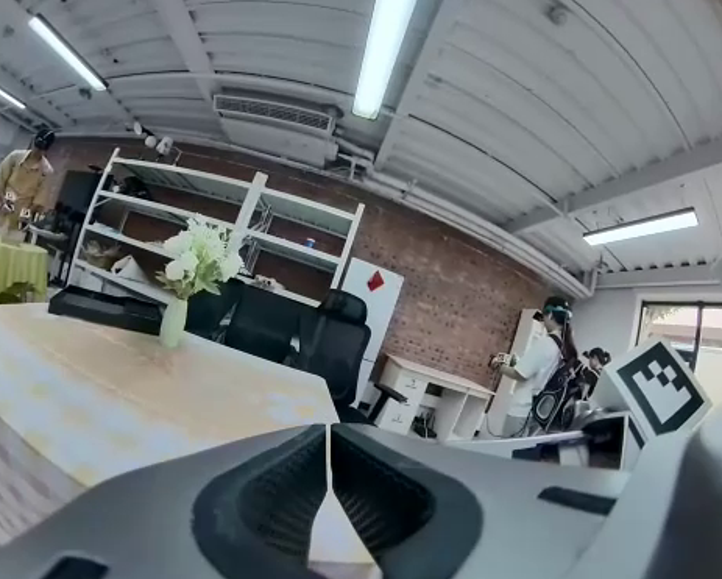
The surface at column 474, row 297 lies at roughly 3.00 m from the camera.
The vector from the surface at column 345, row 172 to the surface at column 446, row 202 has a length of 1.19 m.
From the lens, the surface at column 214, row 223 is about 1.89 m away.
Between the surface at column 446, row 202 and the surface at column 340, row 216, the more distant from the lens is the surface at column 446, row 202.
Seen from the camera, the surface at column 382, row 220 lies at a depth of 2.84 m.
